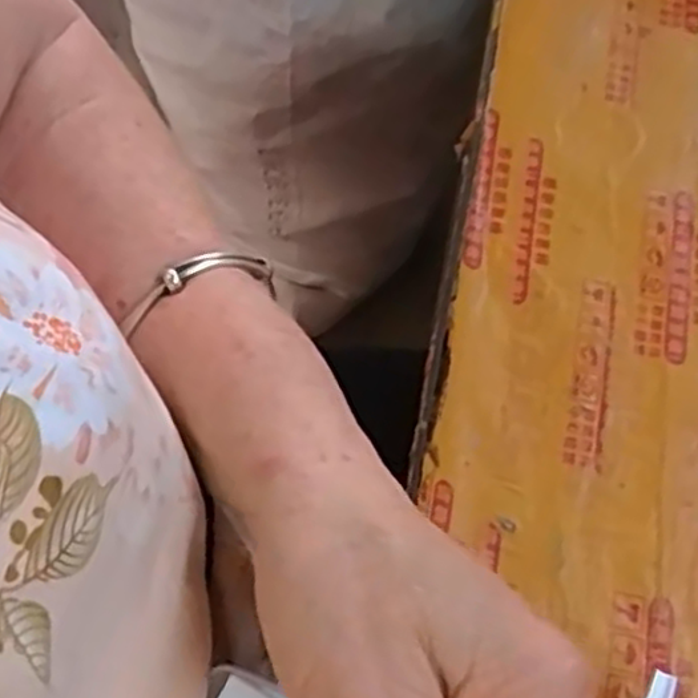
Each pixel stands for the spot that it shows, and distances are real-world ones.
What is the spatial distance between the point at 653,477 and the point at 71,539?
213mm

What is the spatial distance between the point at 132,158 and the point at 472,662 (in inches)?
7.39

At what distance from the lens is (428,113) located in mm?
800

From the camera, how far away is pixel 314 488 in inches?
8.58

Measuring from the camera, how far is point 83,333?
7.92 inches

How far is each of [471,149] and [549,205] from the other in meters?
0.040

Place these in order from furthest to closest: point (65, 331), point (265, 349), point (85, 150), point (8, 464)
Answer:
point (85, 150)
point (265, 349)
point (65, 331)
point (8, 464)

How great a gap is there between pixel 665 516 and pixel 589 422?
1.68 inches

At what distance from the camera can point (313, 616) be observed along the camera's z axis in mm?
202

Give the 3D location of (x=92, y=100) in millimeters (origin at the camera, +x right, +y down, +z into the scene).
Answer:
(-85, -82, 295)

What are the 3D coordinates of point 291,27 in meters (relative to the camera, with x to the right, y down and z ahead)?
(-0.041, -0.227, 0.635)

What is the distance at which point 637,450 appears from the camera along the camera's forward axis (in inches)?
12.63

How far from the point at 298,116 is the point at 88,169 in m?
0.489

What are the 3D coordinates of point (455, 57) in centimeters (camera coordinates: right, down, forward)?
(8.7, -23.7, 73.3)

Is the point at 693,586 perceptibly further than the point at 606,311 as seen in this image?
No

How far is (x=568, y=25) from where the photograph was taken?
41.7cm

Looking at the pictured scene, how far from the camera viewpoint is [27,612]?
0.578ft

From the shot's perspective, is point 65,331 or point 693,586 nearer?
point 65,331

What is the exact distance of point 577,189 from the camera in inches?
14.58

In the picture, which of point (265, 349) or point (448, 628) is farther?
point (265, 349)

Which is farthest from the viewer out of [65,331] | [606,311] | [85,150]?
[606,311]

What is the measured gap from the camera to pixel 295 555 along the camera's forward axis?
20.9 cm

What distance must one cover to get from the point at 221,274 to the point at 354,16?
0.408 metres
